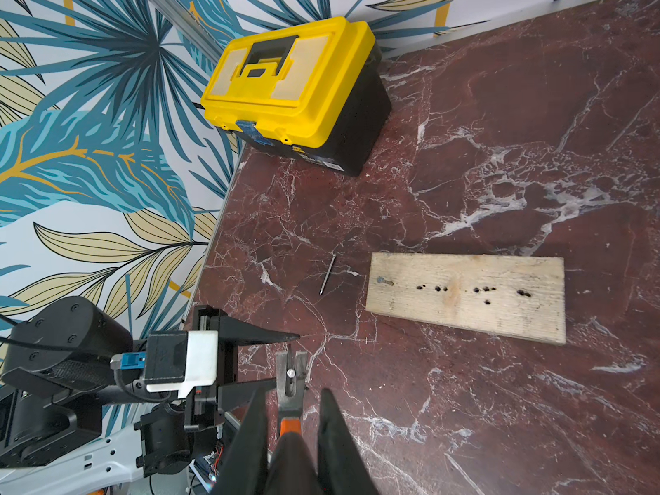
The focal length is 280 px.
Edge to edge, the pale wooden board at (516, 315) spans 7.9 cm.
In this image, the depth of the pale wooden board at (516, 315) is roughly 28.9 cm.
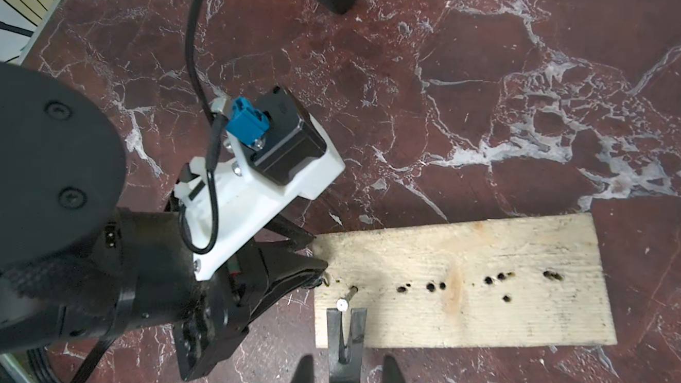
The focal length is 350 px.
In this image, the depth of the pale wooden board at (555, 311) is roughly 23.0 cm.
